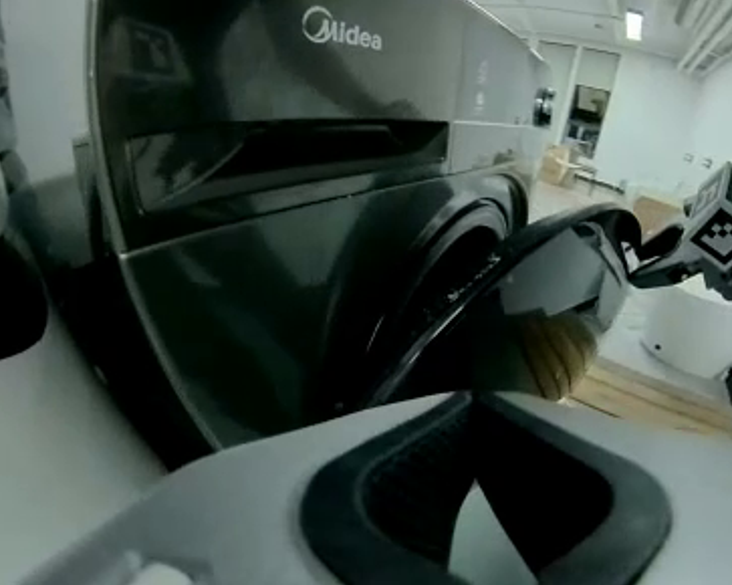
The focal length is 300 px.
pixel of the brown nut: brown nut not visible
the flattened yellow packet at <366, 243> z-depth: no flattened yellow packet visible
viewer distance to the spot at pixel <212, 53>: 3.7 inches
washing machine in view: true
